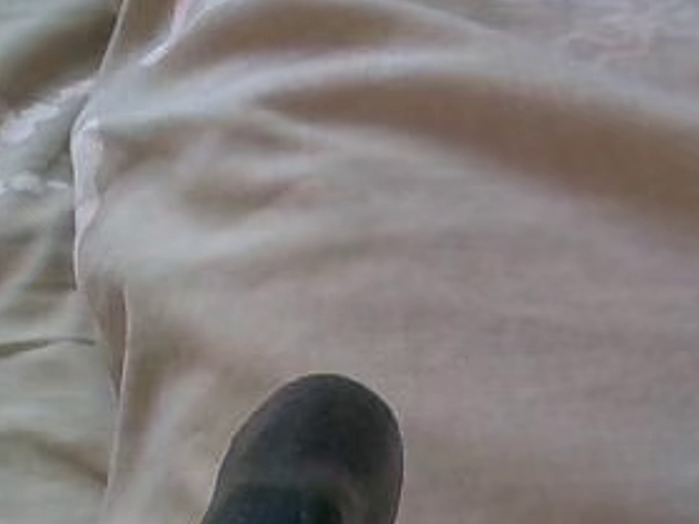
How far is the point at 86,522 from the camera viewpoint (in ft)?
0.935

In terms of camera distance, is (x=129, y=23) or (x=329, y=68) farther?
(x=129, y=23)

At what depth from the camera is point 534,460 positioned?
0.545 ft

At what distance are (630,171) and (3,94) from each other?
26.3 cm

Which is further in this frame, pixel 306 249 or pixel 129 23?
pixel 129 23

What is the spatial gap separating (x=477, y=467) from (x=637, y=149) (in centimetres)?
7.7

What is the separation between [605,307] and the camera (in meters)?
0.182

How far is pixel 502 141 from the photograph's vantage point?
0.210 metres

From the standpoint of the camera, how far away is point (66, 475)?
296mm

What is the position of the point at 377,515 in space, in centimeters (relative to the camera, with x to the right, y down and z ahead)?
(0.3, 2.3, 8.9)

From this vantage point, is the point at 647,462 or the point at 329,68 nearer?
the point at 647,462

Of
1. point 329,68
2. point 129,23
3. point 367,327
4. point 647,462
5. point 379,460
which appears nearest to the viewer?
point 379,460

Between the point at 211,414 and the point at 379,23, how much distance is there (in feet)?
0.321

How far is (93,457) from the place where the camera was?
297 millimetres

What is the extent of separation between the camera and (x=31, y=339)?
326mm

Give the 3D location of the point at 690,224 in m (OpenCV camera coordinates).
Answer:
(0.066, -0.007, 0.190)

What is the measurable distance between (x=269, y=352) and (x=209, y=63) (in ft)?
0.295

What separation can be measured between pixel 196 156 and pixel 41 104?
163 millimetres

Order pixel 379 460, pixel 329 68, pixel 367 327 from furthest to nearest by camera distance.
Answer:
pixel 329 68 → pixel 367 327 → pixel 379 460

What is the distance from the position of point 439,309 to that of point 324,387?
8.9 cm

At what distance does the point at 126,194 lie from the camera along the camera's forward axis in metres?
0.255

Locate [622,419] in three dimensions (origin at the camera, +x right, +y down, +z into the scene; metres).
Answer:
(0.047, 0.027, 0.168)

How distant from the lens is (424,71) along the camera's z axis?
0.224 meters
